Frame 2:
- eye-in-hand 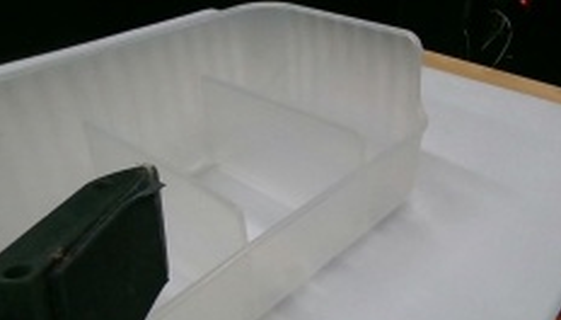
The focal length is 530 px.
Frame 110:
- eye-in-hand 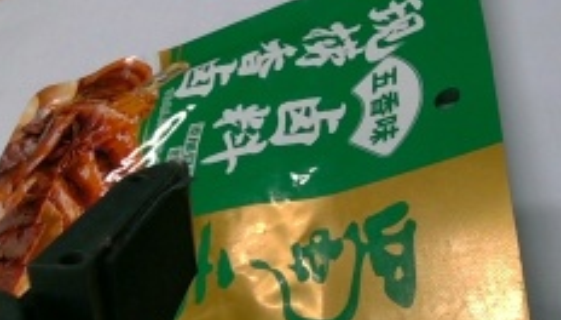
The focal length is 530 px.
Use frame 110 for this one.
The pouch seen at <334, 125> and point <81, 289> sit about 11.1 centimeters from each other.
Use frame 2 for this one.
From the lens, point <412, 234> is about 27.7 centimeters away.
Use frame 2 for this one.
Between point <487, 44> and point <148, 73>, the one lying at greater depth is point <487, 44>.
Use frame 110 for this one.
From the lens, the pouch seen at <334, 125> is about 16.7 centimeters away.
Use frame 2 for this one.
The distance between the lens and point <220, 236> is 22.9 centimeters.
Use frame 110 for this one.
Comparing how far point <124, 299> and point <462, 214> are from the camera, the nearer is point <124, 299>.
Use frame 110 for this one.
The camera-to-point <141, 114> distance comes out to 21.6 centimeters.
